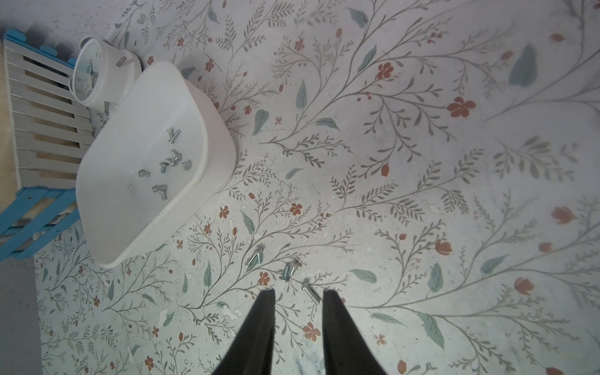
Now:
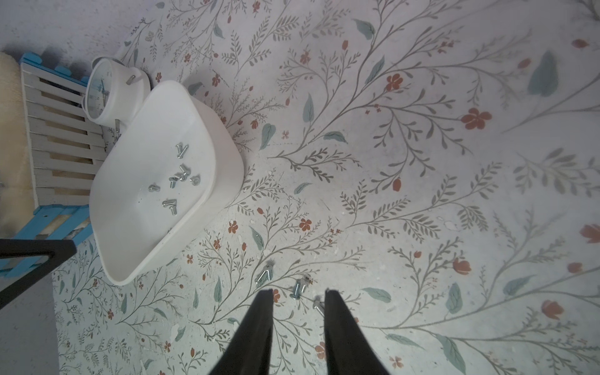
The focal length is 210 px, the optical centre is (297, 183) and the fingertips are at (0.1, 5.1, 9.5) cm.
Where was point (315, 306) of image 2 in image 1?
[304, 287]
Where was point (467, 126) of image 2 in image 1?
[452, 114]
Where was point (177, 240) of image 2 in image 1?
[166, 225]
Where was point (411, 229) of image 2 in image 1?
[397, 212]
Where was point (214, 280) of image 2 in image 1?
[204, 265]
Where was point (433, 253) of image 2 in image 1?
[417, 235]
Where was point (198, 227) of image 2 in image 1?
[188, 212]
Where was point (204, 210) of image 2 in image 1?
[195, 195]
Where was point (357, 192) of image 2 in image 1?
[347, 177]
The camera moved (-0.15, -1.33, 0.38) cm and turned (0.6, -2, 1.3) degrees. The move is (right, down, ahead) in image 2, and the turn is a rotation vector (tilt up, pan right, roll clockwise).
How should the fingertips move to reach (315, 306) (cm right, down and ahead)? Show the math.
Match in image 1: (304, 287)
Lens distortion: small, but non-square pixels can throw off triangulation
Depth by eye ≈ 21.9 cm
Right of the camera ≈ 1.9 cm
Down from the camera ≈ 12.0 cm
From the fingertips = (right, down, depth) − fingertips = (1.9, 12.0, 21.9) − (0.1, 5.1, 9.5) = (1.8, 6.9, 12.4) cm
Is that point where the fingertips would close? no
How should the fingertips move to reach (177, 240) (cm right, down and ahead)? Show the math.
Match in image 1: (166, 225)
Lens distortion: small, but non-square pixels can throw off triangulation
Depth by eye ≈ 26.0 cm
Right of the camera ≈ -14.9 cm
Down from the camera ≈ 6.6 cm
From the fingertips = (right, down, depth) − fingertips = (-14.9, 6.6, 26.0) − (0.1, 5.1, 9.5) = (-15.0, 1.5, 16.5) cm
Is that point where the fingertips would close? no
